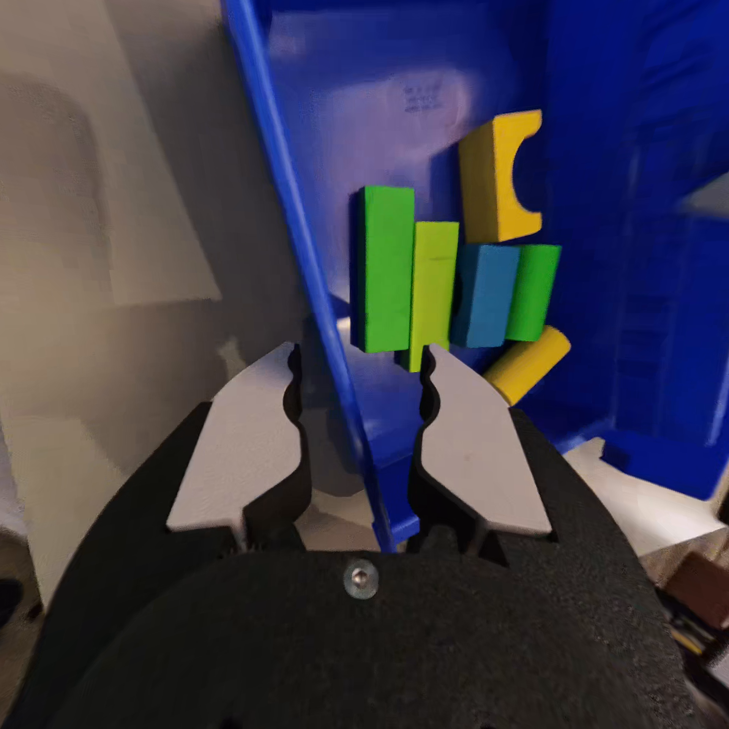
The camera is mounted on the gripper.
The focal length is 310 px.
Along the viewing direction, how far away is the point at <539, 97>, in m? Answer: ~0.191 m
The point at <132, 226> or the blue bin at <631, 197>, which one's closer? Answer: the point at <132, 226>
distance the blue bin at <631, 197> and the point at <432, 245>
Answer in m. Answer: ~0.116 m
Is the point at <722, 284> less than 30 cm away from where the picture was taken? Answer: yes
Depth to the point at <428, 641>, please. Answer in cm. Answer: ~4.3 cm
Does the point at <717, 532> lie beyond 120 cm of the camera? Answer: yes
